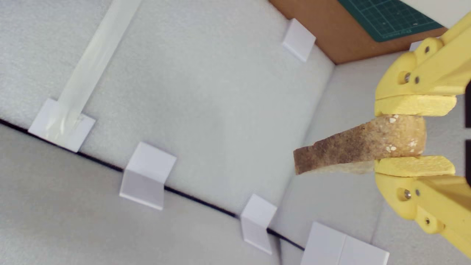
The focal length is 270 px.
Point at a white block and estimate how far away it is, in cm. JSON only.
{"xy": [300, 39], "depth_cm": 60.5}
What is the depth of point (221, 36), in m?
0.527
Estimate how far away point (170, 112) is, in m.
0.489
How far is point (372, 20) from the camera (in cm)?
50.6
